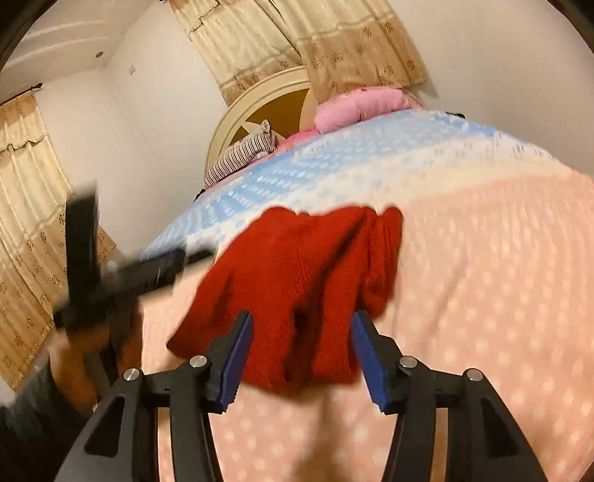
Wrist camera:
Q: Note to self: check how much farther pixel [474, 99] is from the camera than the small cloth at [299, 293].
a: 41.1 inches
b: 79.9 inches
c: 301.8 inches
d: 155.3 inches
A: a
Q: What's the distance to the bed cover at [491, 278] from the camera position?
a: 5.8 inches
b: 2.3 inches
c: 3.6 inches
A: a
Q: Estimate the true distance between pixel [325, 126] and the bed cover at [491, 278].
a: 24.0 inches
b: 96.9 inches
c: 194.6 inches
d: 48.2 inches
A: d
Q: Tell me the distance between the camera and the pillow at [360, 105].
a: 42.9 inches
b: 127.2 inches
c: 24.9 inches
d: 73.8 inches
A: a
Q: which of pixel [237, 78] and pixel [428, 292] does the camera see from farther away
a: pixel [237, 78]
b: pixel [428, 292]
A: a
